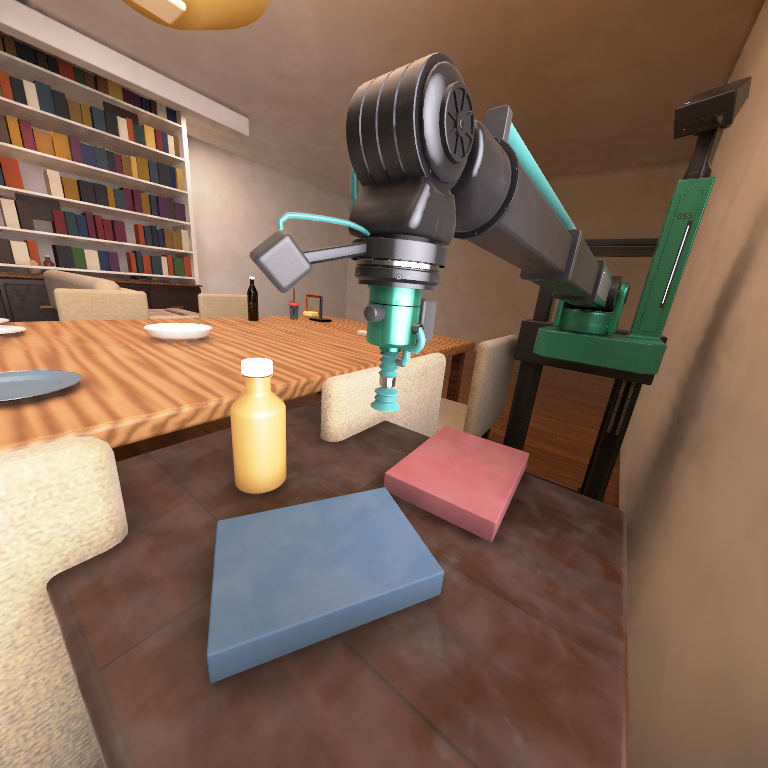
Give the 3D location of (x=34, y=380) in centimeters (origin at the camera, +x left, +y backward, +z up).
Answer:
(88.7, -79.4, 0.9)

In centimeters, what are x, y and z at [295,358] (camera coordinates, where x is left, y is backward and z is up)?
(36.0, -127.1, 10.4)

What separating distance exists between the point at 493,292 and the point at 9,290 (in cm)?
651.8

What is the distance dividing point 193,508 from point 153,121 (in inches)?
219.56

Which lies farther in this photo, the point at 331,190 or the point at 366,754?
the point at 331,190

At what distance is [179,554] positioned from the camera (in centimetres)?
32.8

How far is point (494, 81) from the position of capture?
2.945 metres

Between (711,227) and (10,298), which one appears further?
(10,298)

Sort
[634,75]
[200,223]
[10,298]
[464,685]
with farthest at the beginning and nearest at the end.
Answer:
[200,223], [10,298], [634,75], [464,685]

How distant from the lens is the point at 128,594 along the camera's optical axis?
0.283 metres

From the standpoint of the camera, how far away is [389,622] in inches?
10.98

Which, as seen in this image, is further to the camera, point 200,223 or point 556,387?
point 200,223

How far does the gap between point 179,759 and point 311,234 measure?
765.3 centimetres

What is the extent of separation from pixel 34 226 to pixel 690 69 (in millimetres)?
6717

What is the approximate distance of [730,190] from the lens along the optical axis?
1.359m

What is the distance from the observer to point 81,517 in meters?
0.301

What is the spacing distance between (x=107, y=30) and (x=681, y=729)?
517.5cm

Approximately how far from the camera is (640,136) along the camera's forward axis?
3.660 metres

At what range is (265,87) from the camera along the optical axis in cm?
334.9

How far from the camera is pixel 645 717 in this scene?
0.668m

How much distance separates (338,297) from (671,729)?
26.455 ft

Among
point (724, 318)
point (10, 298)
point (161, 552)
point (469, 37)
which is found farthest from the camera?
point (10, 298)

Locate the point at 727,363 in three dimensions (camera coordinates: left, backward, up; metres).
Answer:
(-0.884, -0.805, 0.053)
